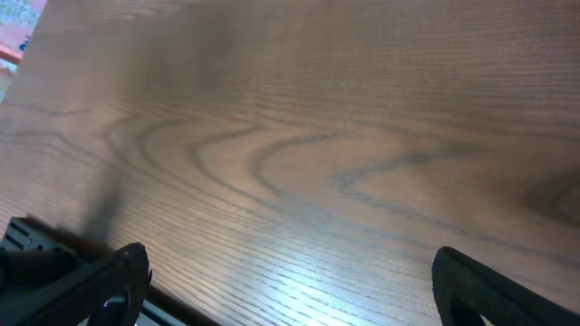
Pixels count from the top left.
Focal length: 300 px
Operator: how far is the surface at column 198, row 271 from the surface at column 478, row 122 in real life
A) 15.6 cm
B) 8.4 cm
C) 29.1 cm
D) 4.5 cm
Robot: C
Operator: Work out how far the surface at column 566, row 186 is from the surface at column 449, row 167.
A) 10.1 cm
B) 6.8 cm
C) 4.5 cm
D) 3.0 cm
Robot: B
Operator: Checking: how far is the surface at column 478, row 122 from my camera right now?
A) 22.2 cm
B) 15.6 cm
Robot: A
